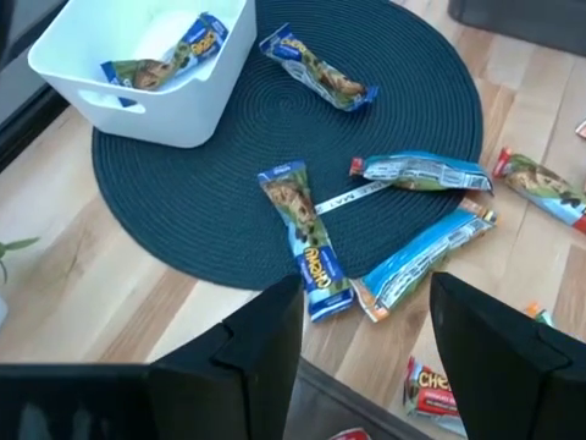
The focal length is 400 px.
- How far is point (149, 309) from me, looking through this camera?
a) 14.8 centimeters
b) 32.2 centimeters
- b
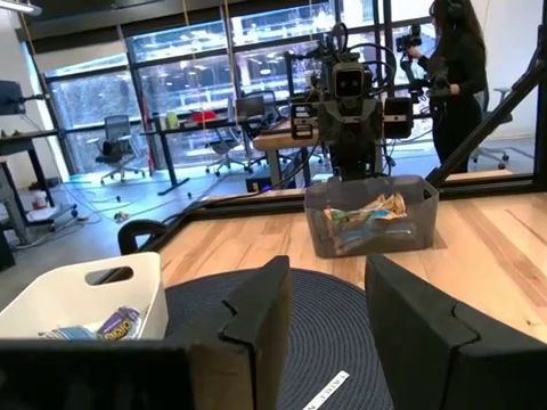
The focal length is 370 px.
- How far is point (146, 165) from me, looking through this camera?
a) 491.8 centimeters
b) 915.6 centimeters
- a
